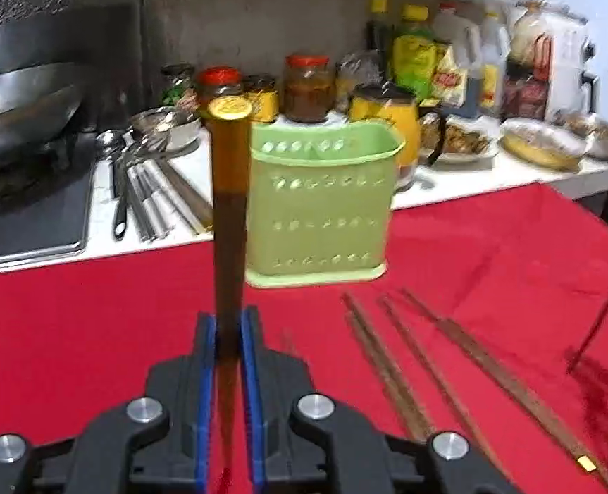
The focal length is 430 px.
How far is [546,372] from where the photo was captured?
32.5cm

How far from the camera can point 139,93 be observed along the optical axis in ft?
2.416

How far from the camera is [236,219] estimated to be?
0.076 m

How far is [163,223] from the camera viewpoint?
493 mm

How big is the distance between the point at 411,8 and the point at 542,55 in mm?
306

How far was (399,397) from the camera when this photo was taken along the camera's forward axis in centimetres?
30.4

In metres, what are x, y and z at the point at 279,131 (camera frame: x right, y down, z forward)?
(-0.022, -0.110, 0.407)

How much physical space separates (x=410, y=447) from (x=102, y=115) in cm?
81.9

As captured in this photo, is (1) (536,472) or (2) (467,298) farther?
(2) (467,298)

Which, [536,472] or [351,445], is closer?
[351,445]

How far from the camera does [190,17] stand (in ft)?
2.309

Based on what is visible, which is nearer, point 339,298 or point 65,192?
point 339,298

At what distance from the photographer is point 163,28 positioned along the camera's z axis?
69.6cm

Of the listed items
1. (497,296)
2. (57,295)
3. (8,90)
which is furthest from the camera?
(8,90)

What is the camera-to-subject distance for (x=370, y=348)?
34.6cm

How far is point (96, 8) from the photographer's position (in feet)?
2.041

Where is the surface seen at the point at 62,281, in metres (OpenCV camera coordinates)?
(-0.238, 0.037, 0.384)

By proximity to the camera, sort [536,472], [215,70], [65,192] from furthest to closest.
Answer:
[215,70] > [65,192] > [536,472]

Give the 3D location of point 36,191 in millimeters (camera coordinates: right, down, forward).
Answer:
(-376, -77, 528)

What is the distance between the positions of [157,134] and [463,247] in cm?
48.8

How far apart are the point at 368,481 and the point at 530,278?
439 millimetres

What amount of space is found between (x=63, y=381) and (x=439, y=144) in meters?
0.510

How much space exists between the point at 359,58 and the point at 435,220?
44.7 centimetres
